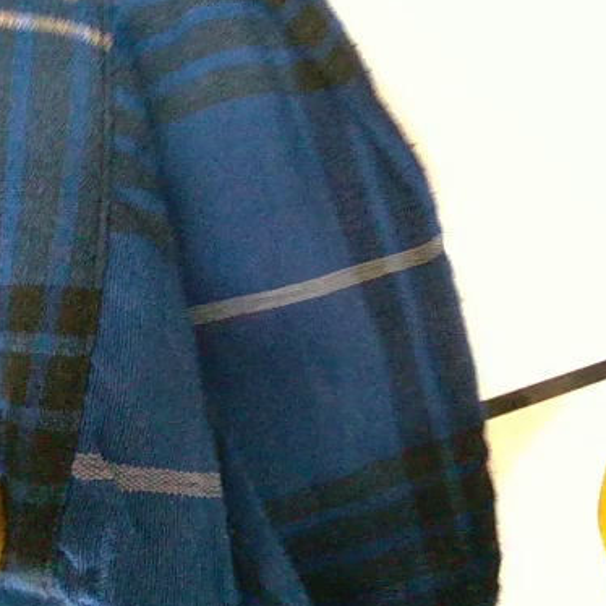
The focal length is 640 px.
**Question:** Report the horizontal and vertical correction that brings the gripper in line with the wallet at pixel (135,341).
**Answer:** I'd need a view that shows the wallet, and this one doesn't.

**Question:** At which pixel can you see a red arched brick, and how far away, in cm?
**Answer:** I can't tell, because I don't see any red arched brick.

